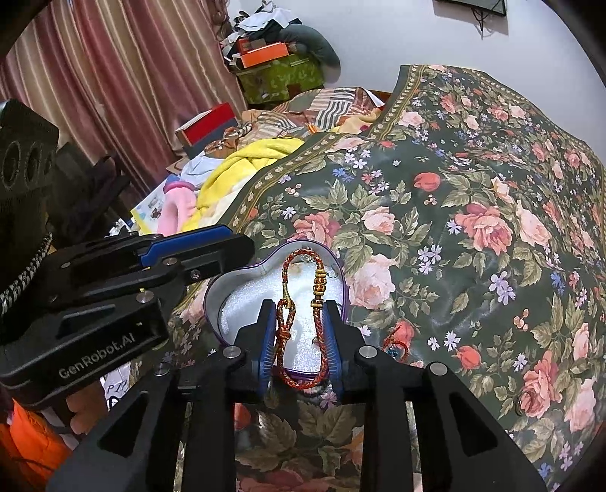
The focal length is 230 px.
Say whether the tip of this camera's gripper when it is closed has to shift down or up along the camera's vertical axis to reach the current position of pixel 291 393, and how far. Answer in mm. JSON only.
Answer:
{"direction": "down", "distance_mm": 61}

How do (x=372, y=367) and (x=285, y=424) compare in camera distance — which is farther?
(x=285, y=424)

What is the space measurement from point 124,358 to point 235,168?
0.40 metres

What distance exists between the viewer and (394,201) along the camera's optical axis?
220 mm

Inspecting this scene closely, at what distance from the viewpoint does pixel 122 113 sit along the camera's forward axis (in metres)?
1.00

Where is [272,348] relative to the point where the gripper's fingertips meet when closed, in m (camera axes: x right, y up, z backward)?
(-0.010, -0.003, 0.041)

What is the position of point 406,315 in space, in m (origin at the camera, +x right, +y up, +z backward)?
(0.084, -0.049, -0.158)

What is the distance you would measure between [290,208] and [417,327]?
0.539 ft

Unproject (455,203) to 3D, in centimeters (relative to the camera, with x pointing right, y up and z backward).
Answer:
(15.1, 4.5, -18.0)

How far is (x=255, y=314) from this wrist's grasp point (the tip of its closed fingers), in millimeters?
41

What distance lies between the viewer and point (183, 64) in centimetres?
110.1

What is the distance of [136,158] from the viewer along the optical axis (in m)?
1.22

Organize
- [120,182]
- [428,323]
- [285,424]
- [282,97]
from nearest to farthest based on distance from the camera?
1. [285,424]
2. [428,323]
3. [120,182]
4. [282,97]

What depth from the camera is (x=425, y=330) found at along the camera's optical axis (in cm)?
14.8

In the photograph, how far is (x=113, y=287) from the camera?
68mm

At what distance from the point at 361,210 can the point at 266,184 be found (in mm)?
123

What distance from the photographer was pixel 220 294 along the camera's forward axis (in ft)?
0.55

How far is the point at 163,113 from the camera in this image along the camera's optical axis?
4.002 feet

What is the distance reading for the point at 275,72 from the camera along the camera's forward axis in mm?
1116

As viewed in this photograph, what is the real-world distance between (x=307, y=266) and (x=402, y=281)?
0.257 feet

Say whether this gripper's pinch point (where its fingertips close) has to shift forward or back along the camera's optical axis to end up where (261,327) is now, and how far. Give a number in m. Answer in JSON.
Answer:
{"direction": "back", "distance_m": 0.036}

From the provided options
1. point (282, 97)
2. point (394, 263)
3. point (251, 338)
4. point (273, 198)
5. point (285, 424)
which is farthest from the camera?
point (282, 97)

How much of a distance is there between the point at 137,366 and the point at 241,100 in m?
1.77

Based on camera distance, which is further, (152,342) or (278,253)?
(278,253)

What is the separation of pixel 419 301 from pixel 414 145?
0.676ft

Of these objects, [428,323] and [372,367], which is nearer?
[372,367]

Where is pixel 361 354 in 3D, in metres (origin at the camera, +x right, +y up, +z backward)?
(0.023, -0.036, -0.073)
